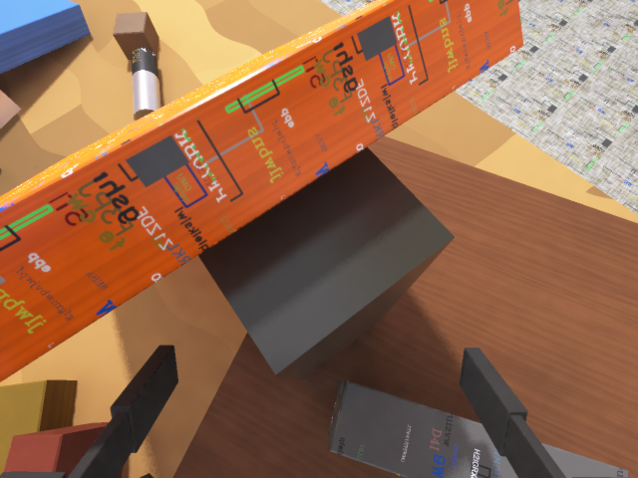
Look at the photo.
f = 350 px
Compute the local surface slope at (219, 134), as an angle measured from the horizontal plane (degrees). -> 48 degrees.
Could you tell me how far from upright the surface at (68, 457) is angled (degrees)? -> 0 degrees.
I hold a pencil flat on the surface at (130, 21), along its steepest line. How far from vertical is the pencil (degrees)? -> 90 degrees.
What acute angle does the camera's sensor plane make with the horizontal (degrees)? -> 22 degrees.
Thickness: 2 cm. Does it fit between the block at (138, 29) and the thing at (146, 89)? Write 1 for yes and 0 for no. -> 0
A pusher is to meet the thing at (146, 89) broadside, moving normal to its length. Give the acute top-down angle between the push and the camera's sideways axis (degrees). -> 11 degrees.
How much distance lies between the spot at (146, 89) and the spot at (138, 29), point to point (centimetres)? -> 6 cm.
